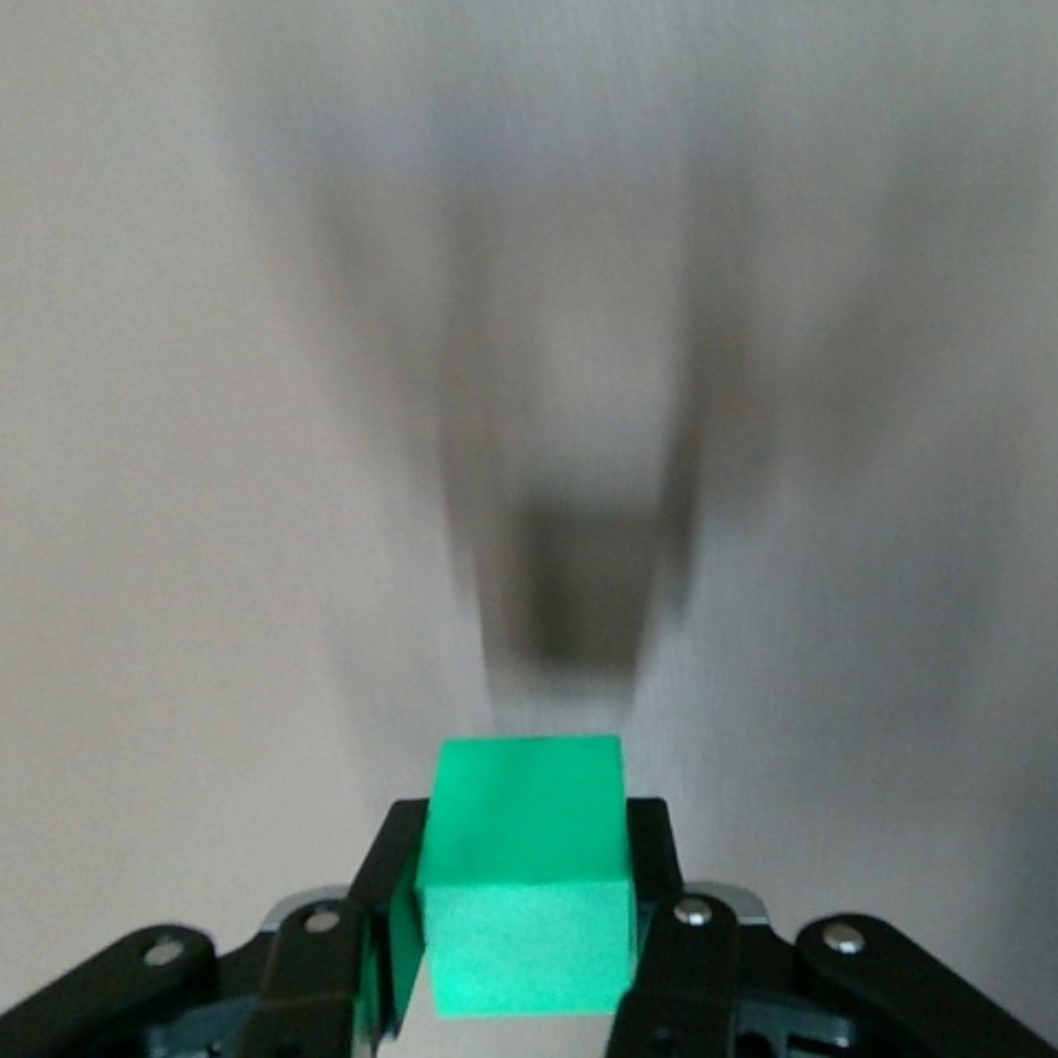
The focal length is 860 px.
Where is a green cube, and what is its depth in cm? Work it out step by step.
Location: (523, 869)
Edges: (521, 738), (529, 1011)
Size in the image = sqrt((529 - 521)**2 + (1011 - 738)**2) = 273 px
Actual size ~ 4.6 cm
Depth = focal length * actual size / size in the image = 860 * 4.6 / 273 = 14.5 cm
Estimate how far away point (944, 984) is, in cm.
9.9
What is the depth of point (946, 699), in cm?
19.8
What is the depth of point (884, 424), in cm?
17.0
